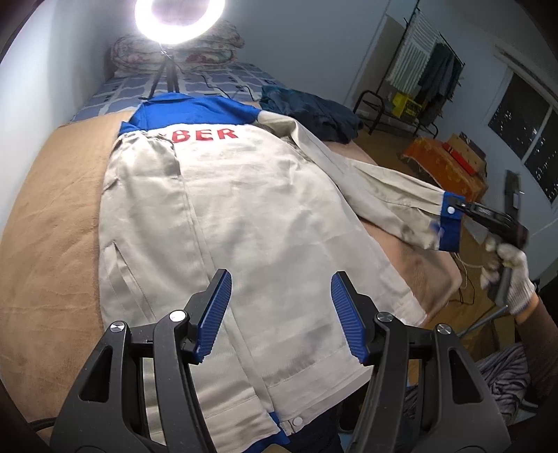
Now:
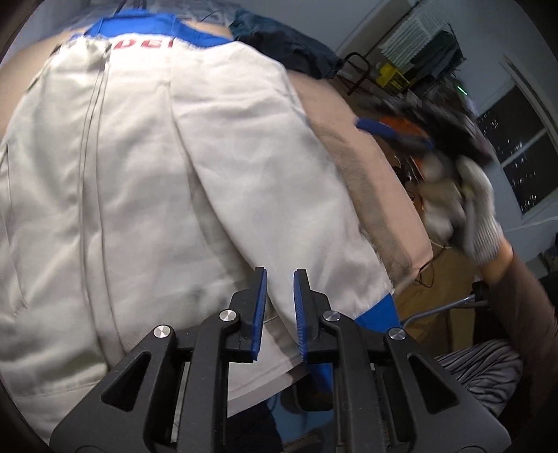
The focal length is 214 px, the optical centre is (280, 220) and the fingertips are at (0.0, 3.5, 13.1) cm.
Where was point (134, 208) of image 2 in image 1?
[251, 290]
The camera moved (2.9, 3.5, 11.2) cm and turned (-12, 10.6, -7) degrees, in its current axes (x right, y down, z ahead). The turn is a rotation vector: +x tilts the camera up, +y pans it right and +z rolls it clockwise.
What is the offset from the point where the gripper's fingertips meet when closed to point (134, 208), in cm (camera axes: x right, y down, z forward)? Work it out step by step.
Same point in image 1: (251, 290)
Lens distortion: too large to triangulate
Depth by eye ≈ 14.5 cm
Right of the camera ≈ -11.9 cm
Down from the camera ≈ -1.0 cm
Offset = (right, down, depth) − fingertips = (-11.9, -1.0, 14.5) − (0.0, 3.5, 13.1) = (-11.9, -4.5, 1.4) cm
Between the fingers? no
